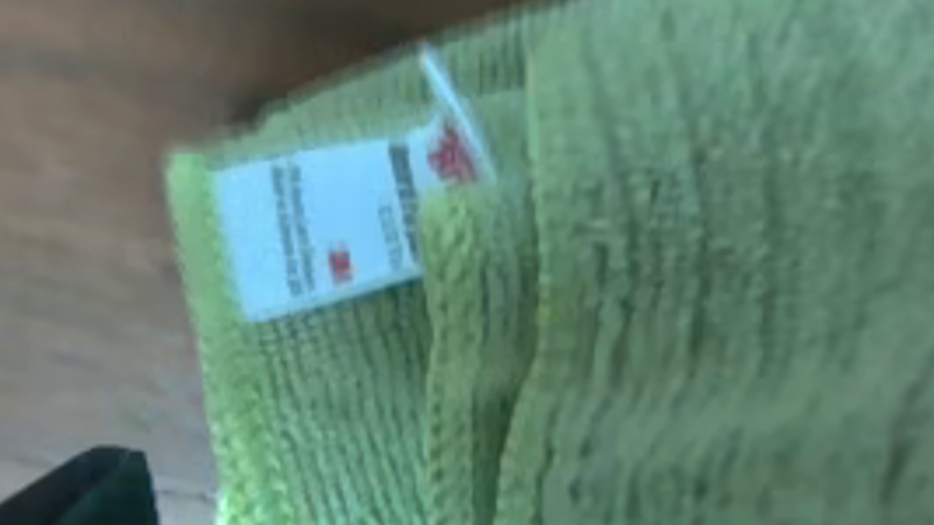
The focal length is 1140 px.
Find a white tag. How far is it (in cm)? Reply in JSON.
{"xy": [316, 204], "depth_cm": 13.4}
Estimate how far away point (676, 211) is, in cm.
13.0
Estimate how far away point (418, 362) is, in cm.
13.2
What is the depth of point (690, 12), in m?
0.136
